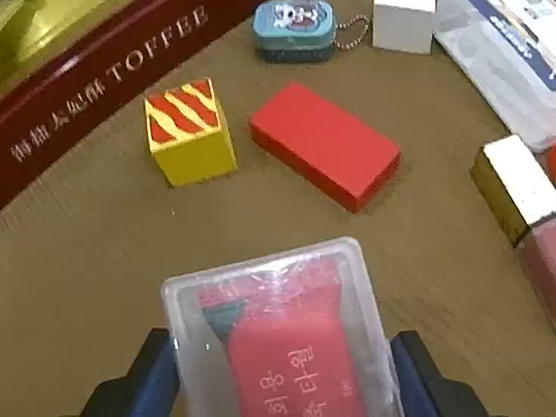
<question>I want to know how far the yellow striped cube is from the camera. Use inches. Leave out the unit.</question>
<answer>7.5</answer>
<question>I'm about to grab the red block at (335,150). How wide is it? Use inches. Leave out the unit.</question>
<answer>1.4</answer>
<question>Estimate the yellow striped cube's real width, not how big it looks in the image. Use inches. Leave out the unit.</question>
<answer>1.3</answer>
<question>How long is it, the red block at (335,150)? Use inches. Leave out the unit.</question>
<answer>2.5</answer>
